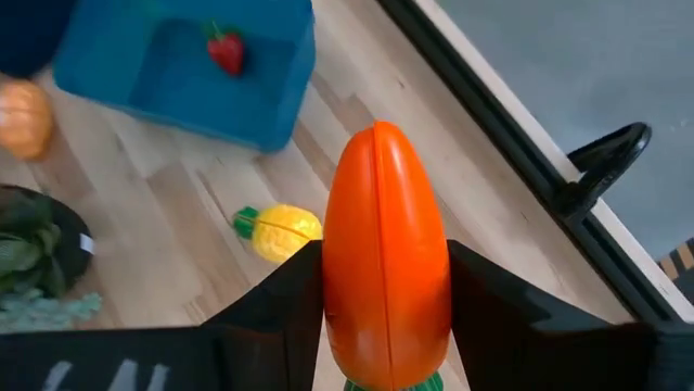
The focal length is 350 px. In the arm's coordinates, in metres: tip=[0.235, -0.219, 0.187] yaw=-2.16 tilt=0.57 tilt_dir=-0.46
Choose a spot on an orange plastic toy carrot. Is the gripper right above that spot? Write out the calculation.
Orange plastic toy carrot: at (386, 277)
Where the gripper would land: (387, 255)
Offset right in the picture ≈ 0.000 m
Offset up in the picture ≈ -0.005 m
Picture right, in the arm's axes = (cos(yaw), sin(yaw)) = (cos(-2.16), sin(-2.16)) = (-0.556, -0.831)
Picture up, in the arm's axes = (-sin(yaw), cos(yaw)) = (0.831, -0.556)
Move = offset right × picture right + offset up × picture up = 0.000 × (-0.556, -0.831) + (-0.005) × (0.831, -0.556) = (-0.004, 0.003) m
New position = tip + move = (0.235, -0.219) + (-0.004, 0.003) = (0.231, -0.216) m
Distance to move = √((-0.004)² + 0.003²) = 0.005 m
Lined up (within 0.02 m)? 0.005 < 0.02, so yes
